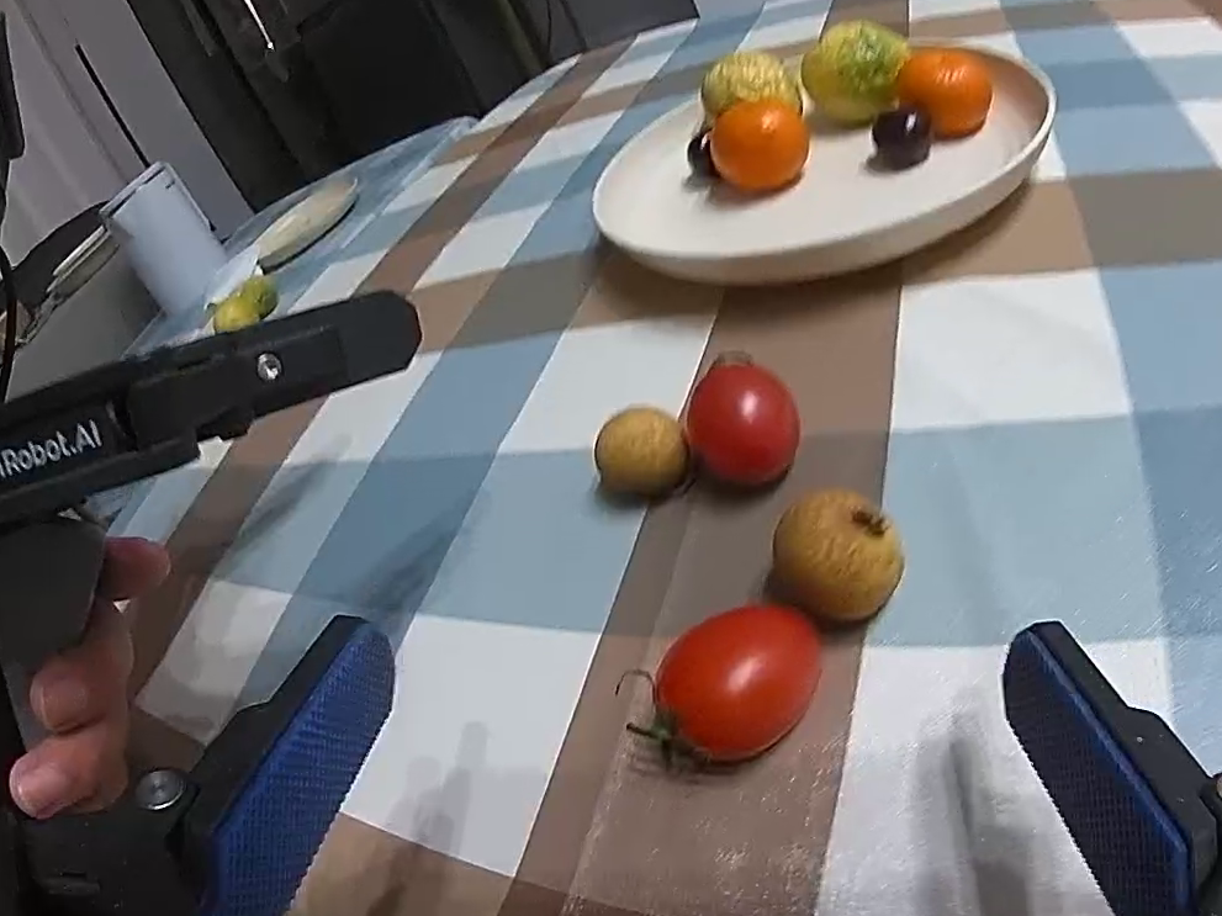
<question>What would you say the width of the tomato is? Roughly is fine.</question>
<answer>In reality, the tomato is 4 centimeters wide.</answer>
